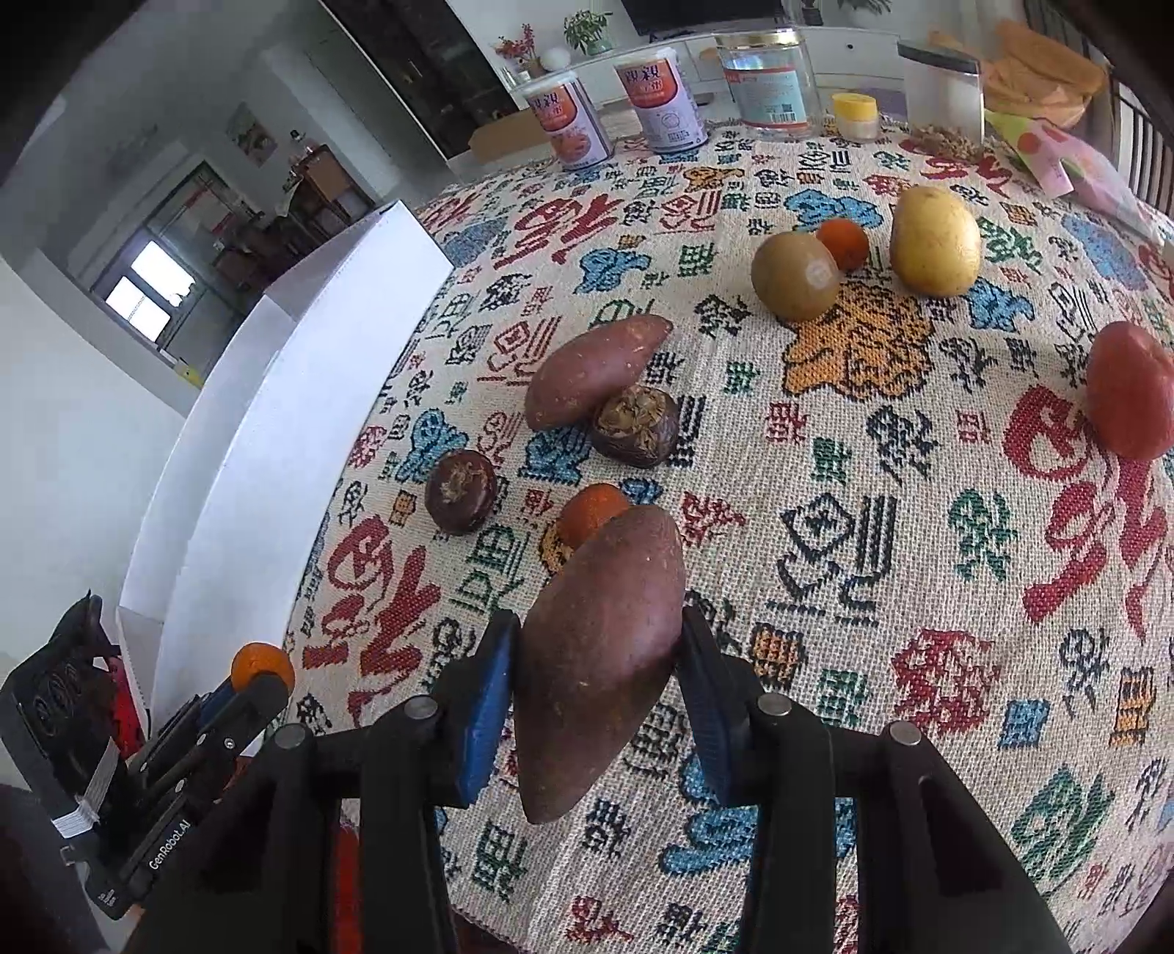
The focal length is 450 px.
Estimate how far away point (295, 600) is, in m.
0.280
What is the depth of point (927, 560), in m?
0.141
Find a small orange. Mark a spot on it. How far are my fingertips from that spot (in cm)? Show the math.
Where the fingertips would meet: at (598, 629), depth ≈ 12.9 cm
Small orange: at (601, 501), depth ≈ 18.0 cm
Forward = object depth − fingertip depth = 18.0 − 12.9 = 5.1 cm
Right of the fingertips ≈ 0.2 cm
Down from the fingertips ≈ -3.8 cm
Distance = √(forward² + right² + down²) = √(5.1² + 0.2² + (-3.8)²) = 6.4 cm
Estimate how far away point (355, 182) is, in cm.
293.3
